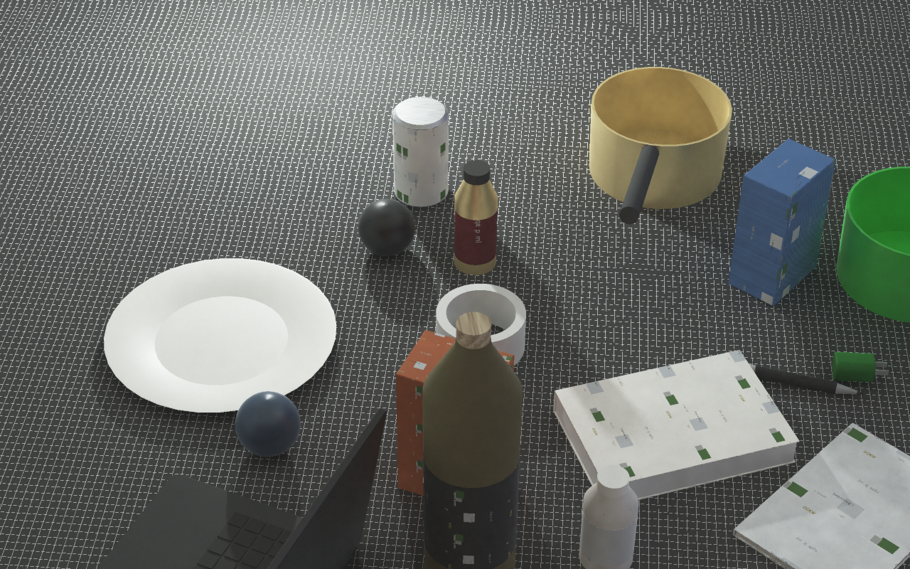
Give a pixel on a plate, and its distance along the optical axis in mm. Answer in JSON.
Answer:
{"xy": [219, 334], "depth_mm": 1922}

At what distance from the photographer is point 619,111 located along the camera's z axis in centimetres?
219.6

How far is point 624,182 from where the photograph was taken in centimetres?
209.7

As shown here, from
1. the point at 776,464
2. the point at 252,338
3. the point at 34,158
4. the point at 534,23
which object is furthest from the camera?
the point at 534,23

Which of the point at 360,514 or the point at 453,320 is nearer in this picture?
the point at 360,514

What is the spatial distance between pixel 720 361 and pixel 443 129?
1.446 feet

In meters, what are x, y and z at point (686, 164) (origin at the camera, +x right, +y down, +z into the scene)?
(0.275, -0.142, 2.066)

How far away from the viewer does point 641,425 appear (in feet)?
5.836

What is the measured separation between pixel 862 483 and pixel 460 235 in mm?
531

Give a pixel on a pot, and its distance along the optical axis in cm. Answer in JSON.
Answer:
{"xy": [657, 120], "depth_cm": 221.8}

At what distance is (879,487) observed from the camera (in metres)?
1.745

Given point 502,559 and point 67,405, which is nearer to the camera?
point 502,559

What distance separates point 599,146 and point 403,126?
0.807 ft

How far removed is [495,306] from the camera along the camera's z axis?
6.319 feet

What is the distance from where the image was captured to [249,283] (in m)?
1.980

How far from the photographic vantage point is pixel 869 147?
2.207 meters

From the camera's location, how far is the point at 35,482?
1.756 metres

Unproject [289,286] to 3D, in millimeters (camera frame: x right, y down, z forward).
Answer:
(-188, 2, 1973)

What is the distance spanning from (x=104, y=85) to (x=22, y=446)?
666 mm
